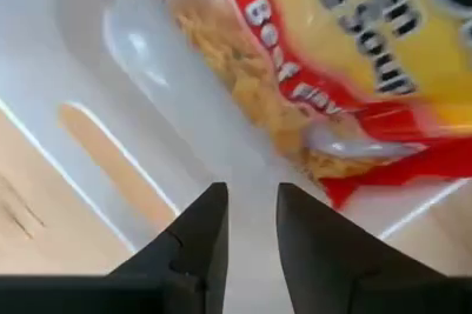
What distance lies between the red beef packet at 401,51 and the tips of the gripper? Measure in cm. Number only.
5.4
